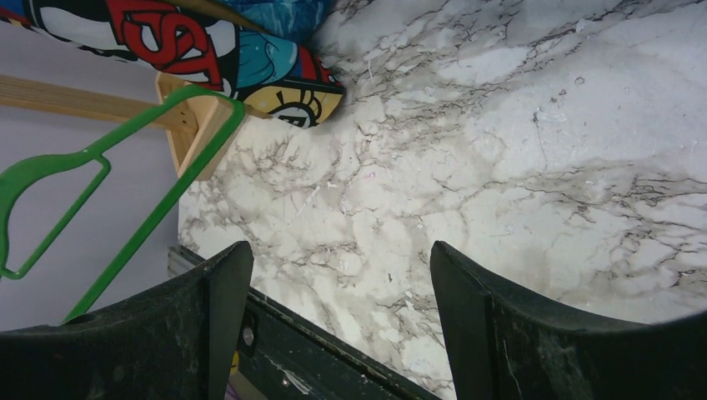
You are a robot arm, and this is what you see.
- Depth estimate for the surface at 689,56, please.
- 20.5 centimetres
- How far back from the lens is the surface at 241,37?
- 31.3 centimetres
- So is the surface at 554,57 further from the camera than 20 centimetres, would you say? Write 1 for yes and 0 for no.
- 1
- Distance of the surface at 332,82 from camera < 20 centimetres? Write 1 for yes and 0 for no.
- 0
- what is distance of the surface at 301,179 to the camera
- 46.5 centimetres
